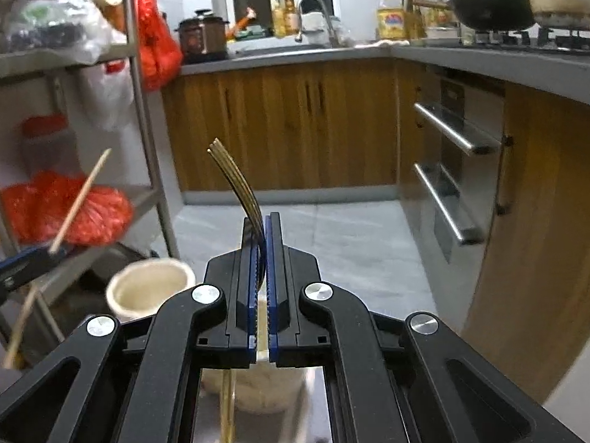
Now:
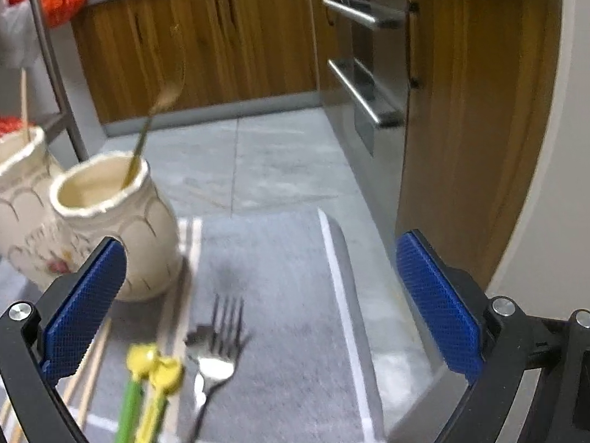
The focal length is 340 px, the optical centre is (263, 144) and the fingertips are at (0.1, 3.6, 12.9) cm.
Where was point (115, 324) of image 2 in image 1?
[238, 430]
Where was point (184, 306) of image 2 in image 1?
[302, 421]
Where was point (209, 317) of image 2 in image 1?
[323, 431]
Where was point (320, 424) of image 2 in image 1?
out of view
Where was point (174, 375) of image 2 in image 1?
out of view
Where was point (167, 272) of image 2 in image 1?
[288, 395]
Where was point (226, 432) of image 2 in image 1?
out of view
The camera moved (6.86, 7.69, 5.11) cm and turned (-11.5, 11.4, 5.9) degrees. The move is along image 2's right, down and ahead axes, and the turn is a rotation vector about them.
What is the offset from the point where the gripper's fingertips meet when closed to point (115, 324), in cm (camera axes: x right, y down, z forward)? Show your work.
Same point in image 1: (238, 430)
Lens distortion: too large to triangulate
Estimated depth ≈ 22.0 cm
Right of the camera ≈ -11.5 cm
Down from the camera ≈ 14.1 cm
Offset = (right, down, depth) − fingertips = (-11.5, 14.1, 22.0) − (0.1, 3.6, 12.9) = (-11.6, 10.5, 9.1) cm
Between the fingers? no
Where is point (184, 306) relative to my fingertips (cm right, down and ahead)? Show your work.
Same point in image 1: (302, 421)
Lens distortion: too large to triangulate
Estimated depth ≈ 23.5 cm
Right of the camera ≈ -6.1 cm
Down from the camera ≈ 12.5 cm
Offset = (right, down, depth) − fingertips = (-6.1, 12.5, 23.5) − (0.1, 3.6, 12.9) = (-6.2, 8.9, 10.6) cm
Between the fingers? no
